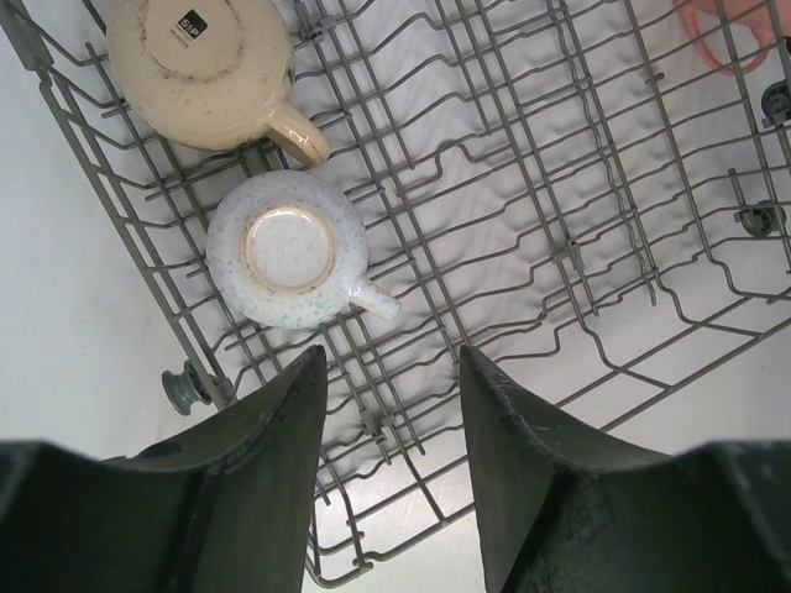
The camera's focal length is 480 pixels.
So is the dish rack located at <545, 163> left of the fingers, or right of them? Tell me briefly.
Easy: right.
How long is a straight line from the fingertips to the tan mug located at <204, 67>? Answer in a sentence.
Distance is 193 mm.
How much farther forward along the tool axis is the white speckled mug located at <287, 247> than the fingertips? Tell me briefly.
Close to 109 mm.
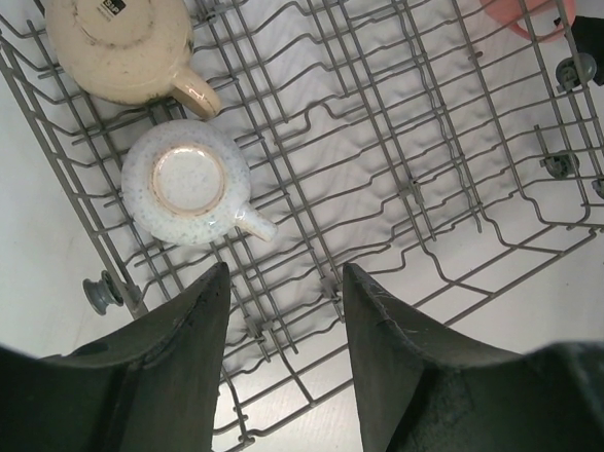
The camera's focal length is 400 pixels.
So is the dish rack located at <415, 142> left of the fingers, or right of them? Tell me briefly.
Easy: right.
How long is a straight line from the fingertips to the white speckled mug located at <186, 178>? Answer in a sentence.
Distance is 154 mm.
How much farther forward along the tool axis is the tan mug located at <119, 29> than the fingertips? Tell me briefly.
Close to 182 mm.
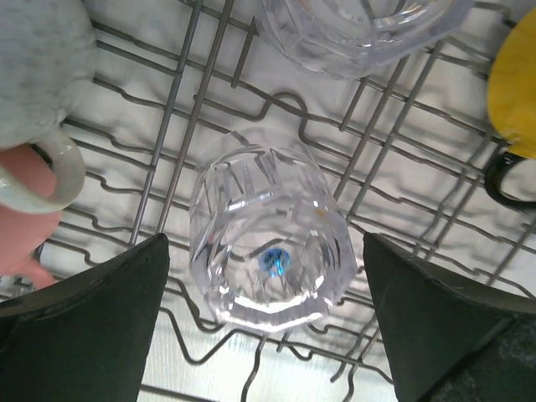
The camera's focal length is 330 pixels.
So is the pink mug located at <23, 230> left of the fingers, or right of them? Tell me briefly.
Easy: left.
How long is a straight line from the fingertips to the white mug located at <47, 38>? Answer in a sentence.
Distance is 116 mm.
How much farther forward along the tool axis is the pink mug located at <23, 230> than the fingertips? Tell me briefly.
Close to 20 mm.
